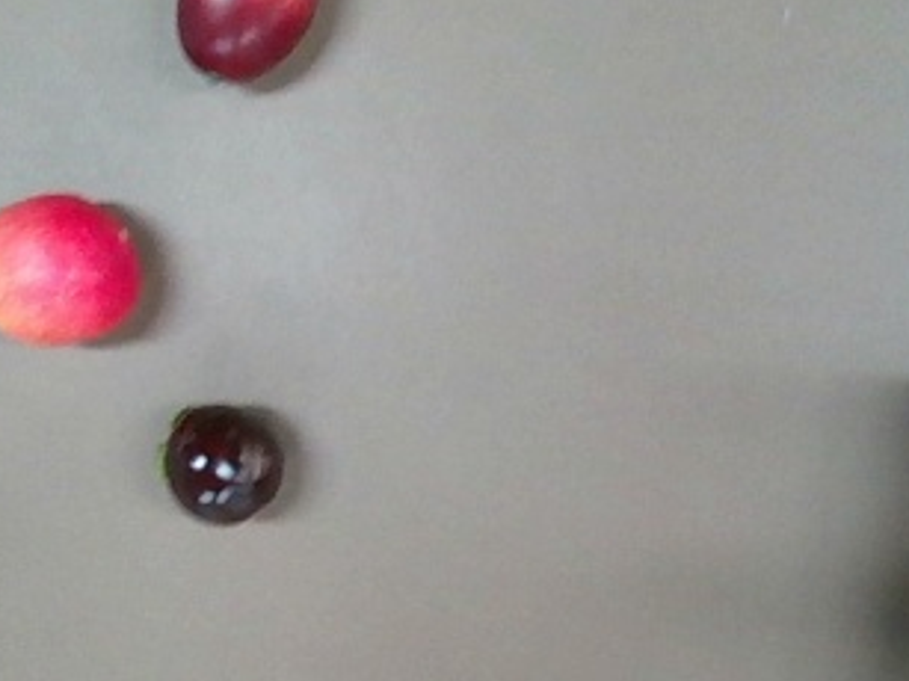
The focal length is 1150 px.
Prompt: Could a parallel gripper set to 7.4 centimeters close around the small dark round fruit at pixel (223, 457)?
Response: Yes.

Prompt: Compute the depth of the small dark round fruit at pixel (223, 457) in camera coordinates.
Response: 56.2 centimeters.

